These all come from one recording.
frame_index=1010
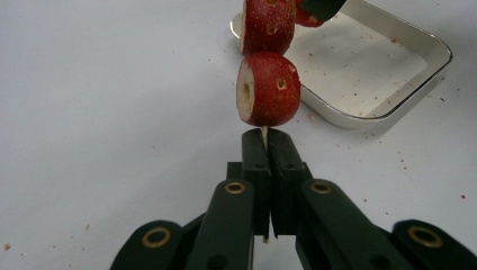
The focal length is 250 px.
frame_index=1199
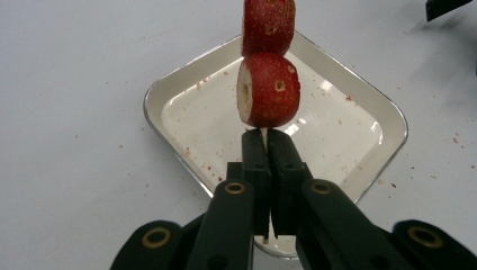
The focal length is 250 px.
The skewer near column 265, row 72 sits 0.088m from the camera.
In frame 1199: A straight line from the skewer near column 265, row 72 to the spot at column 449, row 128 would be 0.204m long.
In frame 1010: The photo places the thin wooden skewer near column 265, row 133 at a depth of 0.099m.
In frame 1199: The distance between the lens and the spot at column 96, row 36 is 0.217m.
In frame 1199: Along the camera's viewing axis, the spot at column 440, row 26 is 0.275m out.
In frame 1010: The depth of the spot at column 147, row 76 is 0.191m.
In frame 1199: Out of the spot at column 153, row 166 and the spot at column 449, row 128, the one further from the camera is the spot at column 449, row 128.
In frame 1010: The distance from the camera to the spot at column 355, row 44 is 0.229m.
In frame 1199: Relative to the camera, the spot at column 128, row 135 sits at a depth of 0.172m.
